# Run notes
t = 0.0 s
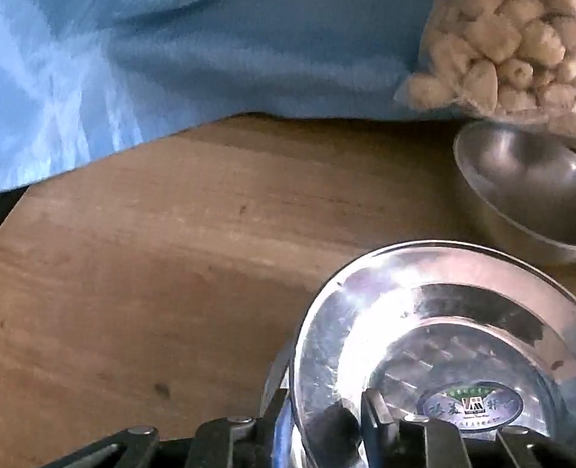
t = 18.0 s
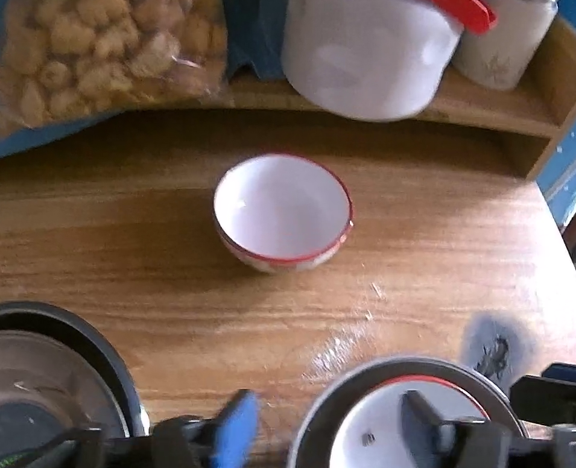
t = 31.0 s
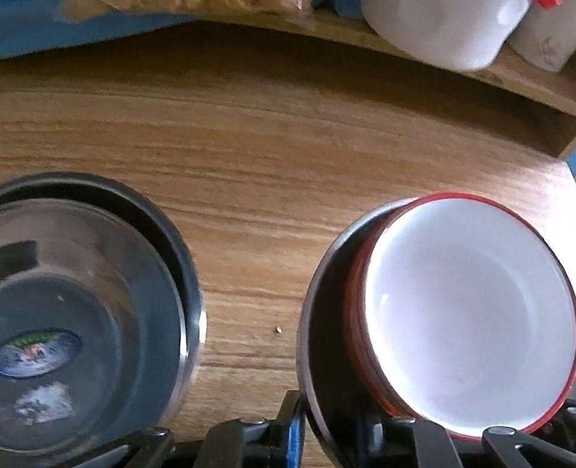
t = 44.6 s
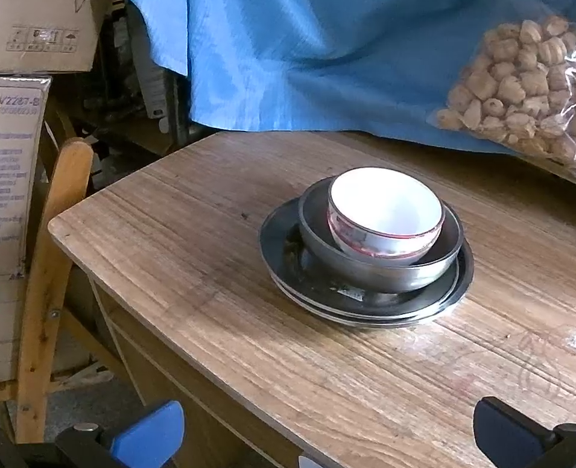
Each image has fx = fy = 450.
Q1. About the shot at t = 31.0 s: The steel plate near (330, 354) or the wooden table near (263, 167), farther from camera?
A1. the wooden table

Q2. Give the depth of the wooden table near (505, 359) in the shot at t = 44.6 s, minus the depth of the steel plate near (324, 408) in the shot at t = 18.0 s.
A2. 10 cm

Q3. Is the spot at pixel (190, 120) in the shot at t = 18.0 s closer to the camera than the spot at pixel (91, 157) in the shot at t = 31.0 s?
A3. no

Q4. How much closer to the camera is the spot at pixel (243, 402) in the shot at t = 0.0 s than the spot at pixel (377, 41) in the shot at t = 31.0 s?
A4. 9 cm

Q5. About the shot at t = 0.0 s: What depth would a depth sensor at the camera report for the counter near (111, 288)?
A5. 25 cm

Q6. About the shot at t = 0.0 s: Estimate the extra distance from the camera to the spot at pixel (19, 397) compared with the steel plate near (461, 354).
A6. 3 cm

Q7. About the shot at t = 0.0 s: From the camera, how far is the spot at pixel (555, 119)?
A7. 25 cm

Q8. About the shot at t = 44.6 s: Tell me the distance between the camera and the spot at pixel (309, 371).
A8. 29 cm

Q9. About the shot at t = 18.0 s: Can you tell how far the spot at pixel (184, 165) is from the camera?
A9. 35 cm

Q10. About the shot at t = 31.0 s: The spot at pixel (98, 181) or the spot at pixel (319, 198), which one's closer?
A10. the spot at pixel (98, 181)

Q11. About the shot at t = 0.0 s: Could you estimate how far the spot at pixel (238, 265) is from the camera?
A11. 27 cm

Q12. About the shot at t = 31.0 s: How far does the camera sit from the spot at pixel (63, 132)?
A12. 29 cm

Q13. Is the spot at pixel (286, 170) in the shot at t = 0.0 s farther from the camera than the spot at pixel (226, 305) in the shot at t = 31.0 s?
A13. yes

